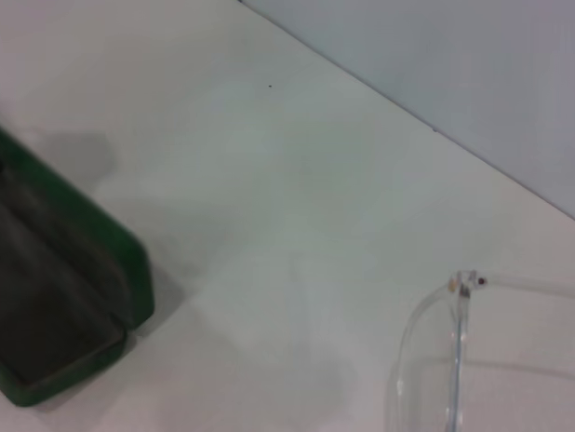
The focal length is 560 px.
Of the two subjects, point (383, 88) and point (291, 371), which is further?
point (383, 88)

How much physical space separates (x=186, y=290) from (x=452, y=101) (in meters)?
0.25

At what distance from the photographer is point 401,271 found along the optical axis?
0.37 meters

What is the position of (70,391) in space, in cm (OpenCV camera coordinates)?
(-11.0, 8.9, 28.7)

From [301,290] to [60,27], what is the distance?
13.89 inches

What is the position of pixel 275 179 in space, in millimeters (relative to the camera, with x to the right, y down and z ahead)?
(-9, -27, 413)

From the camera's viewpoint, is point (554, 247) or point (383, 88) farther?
point (383, 88)

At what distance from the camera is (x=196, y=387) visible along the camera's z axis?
11.65 inches

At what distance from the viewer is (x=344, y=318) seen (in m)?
0.34

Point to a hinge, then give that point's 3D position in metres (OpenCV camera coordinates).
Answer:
[465,281], at (0.115, 0.042, 0.364)

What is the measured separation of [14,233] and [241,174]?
0.504ft

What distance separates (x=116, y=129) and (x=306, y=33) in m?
0.21

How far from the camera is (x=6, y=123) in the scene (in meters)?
0.42

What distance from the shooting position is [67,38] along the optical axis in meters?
0.51

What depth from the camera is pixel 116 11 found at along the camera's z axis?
55.2 centimetres

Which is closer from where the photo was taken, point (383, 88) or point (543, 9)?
point (543, 9)

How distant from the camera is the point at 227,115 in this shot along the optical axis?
45.9cm

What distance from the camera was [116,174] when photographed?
398 mm
